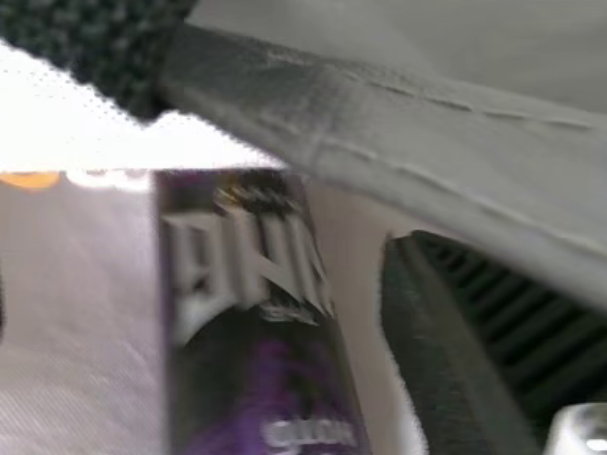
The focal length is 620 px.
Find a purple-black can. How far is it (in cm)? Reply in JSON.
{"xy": [271, 449], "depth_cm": 15.1}
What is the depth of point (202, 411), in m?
0.161
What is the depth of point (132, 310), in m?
0.227
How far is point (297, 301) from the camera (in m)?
0.180
